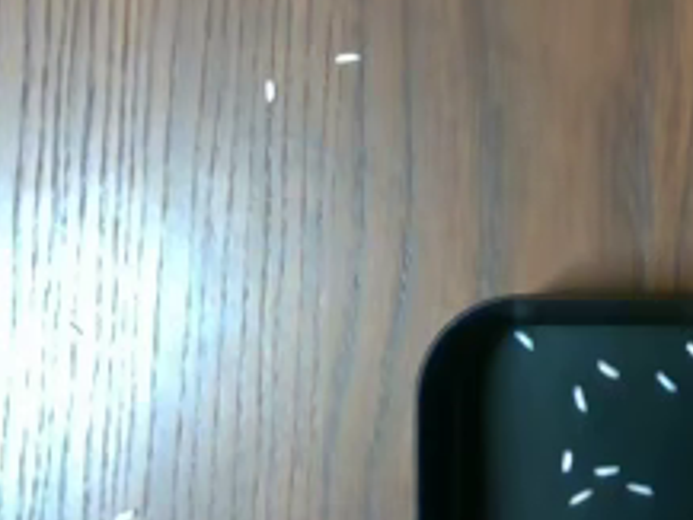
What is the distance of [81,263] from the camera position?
30.6 cm

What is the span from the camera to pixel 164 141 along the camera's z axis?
0.994 feet

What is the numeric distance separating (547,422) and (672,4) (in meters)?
0.123

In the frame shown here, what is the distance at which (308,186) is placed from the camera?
29.8cm

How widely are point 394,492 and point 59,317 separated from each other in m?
0.108

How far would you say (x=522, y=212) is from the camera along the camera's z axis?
29.1cm

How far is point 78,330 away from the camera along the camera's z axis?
30.7 centimetres

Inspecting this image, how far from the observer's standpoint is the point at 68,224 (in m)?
0.306

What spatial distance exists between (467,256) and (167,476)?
0.348 feet

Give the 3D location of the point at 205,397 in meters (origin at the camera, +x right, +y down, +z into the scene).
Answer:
(-0.039, 0.039, 0.302)

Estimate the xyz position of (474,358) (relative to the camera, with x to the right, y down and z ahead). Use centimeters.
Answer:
(3.6, 2.7, 28.7)

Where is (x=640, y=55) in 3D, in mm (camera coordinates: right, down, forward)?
(84, -58, 286)

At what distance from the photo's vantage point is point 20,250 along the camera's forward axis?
12.13 inches

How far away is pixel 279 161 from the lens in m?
0.299

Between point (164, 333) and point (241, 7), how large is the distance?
96 mm

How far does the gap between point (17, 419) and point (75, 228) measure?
0.058 m

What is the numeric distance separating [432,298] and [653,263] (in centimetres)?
6.3

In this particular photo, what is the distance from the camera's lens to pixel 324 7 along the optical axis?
0.975ft
